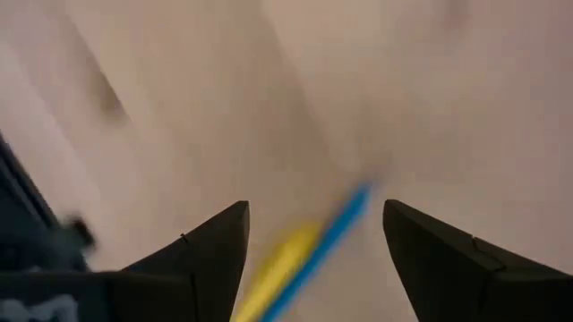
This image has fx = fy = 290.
> Looking at this frame, how far are the fingertips from the blue pen?
Options: 4.2cm | 7.3cm
4.2cm
